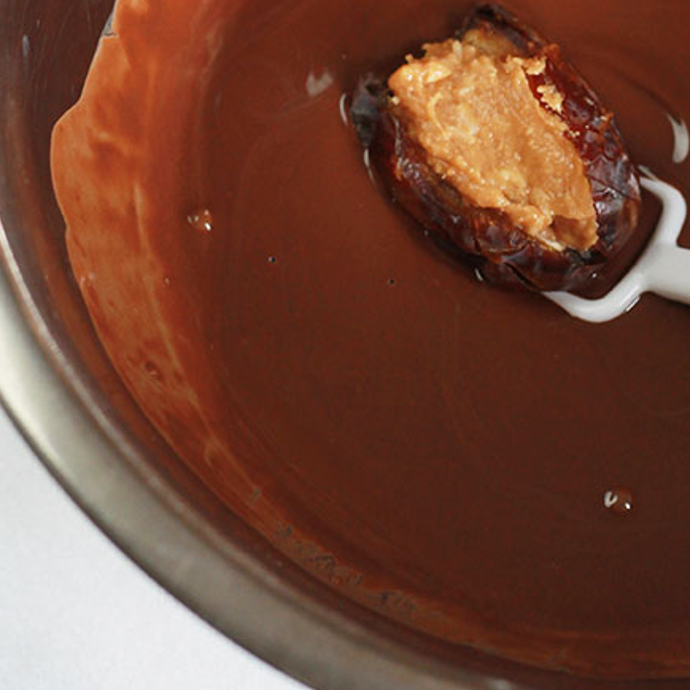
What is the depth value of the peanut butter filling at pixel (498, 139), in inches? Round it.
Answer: 14
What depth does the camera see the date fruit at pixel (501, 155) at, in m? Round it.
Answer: 0.36
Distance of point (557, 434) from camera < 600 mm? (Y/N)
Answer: Y
